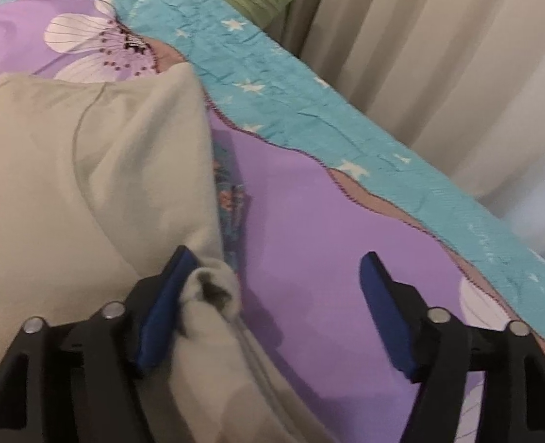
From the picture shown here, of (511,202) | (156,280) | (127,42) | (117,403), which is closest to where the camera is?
(117,403)

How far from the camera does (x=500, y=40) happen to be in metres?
0.297

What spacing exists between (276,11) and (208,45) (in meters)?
0.179

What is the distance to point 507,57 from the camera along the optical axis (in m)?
0.300

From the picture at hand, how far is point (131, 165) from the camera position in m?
0.125

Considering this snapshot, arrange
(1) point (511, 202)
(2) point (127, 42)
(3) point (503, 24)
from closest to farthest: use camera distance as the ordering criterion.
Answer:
(2) point (127, 42) < (3) point (503, 24) < (1) point (511, 202)

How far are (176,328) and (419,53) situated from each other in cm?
54.6

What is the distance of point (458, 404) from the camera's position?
44mm

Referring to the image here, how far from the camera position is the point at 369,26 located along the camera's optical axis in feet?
1.463

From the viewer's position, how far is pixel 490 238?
163 mm

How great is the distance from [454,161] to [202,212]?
1.653 feet

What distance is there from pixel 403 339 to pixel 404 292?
18 mm

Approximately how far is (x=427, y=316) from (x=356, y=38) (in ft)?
1.864

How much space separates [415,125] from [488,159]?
159mm

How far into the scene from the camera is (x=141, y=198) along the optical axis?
0.123 meters

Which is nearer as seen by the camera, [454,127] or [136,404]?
[136,404]

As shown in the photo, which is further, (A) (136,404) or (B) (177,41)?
(B) (177,41)

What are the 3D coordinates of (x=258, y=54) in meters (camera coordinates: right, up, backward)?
(-0.014, 0.161, -0.258)

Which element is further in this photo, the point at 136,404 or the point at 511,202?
the point at 511,202

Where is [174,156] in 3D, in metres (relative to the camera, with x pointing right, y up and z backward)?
(-0.047, 0.030, -0.137)

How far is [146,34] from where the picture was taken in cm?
23.2

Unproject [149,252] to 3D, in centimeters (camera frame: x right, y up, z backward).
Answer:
(-5.1, -1.4, -11.6)

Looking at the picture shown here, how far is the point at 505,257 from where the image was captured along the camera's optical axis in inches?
6.08
